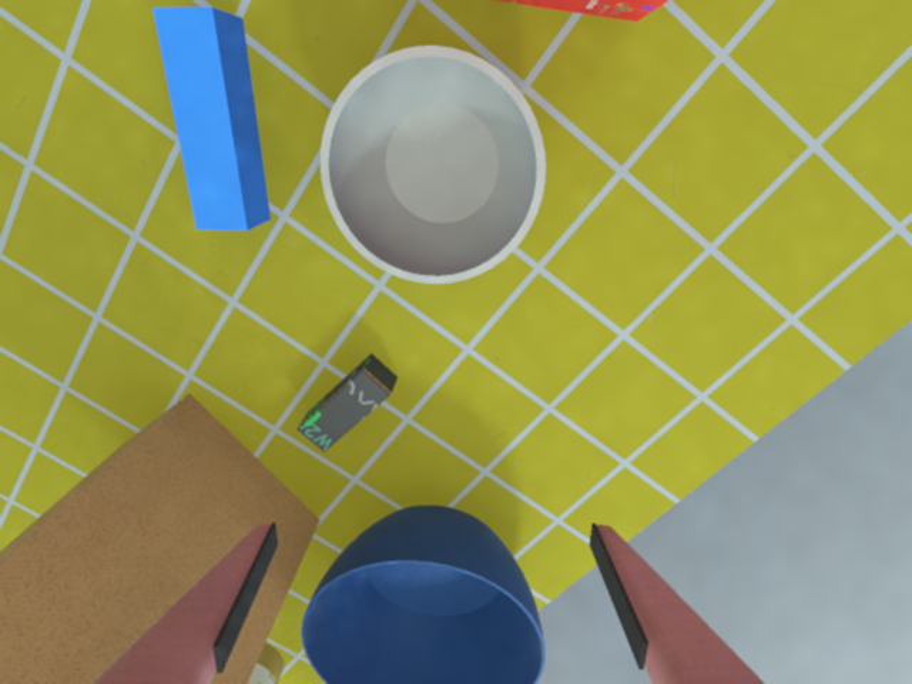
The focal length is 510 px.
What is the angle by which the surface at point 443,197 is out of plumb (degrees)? 90°
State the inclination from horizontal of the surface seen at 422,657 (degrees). 70°
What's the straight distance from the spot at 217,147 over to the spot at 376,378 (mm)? 122 mm
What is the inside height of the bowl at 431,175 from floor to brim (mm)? 37 mm
